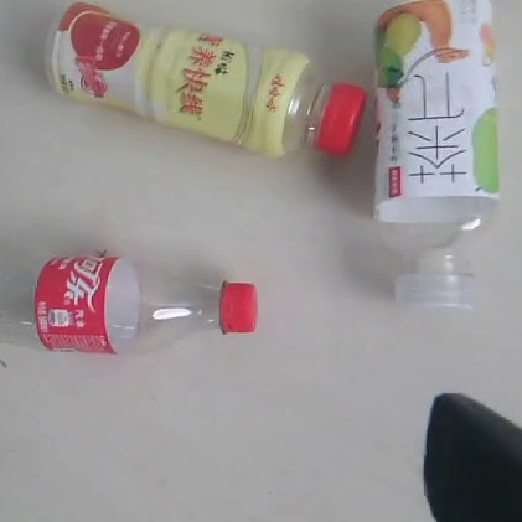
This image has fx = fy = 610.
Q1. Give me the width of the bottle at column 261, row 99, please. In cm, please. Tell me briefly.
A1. My estimate is 5.6 cm.

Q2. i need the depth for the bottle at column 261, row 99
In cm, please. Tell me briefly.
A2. 34.9 cm.

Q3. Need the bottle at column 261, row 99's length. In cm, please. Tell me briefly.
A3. Probably 19.9 cm.

